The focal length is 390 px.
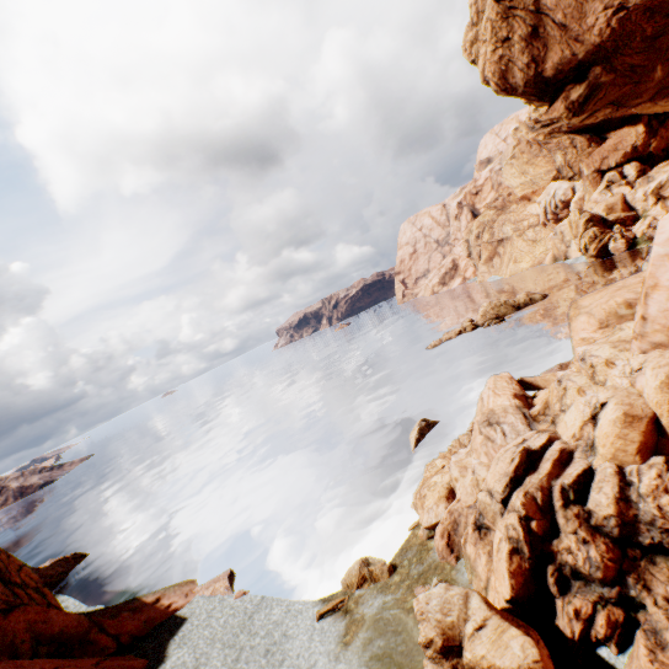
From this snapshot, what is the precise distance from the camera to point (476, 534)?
1352 centimetres

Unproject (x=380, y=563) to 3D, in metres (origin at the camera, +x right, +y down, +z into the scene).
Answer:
(2.11, 10.47, 17.46)

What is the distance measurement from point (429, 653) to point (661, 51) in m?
42.8

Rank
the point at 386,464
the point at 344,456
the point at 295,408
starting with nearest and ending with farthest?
the point at 386,464 < the point at 344,456 < the point at 295,408

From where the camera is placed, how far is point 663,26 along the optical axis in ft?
92.2

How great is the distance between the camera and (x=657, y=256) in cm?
1023

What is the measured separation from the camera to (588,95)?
33899 millimetres

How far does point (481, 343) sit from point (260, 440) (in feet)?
98.7

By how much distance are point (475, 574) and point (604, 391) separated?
292 inches

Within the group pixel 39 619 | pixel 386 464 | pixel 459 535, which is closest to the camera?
pixel 459 535

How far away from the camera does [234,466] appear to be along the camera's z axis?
44.9 metres

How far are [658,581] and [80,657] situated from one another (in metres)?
23.1

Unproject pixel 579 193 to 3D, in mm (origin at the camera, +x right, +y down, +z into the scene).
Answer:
(42334, -24051, 68074)

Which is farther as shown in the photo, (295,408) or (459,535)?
(295,408)

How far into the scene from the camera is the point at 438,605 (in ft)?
33.8

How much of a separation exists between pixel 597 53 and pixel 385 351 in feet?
155

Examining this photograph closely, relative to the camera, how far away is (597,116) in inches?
1545

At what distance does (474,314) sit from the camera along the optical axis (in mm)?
64357

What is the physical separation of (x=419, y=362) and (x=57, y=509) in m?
70.6

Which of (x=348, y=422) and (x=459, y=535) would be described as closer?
(x=459, y=535)

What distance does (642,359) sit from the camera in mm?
10840

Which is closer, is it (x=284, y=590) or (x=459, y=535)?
(x=459, y=535)

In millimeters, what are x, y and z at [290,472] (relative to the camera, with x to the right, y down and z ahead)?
(-3888, 12505, 34906)
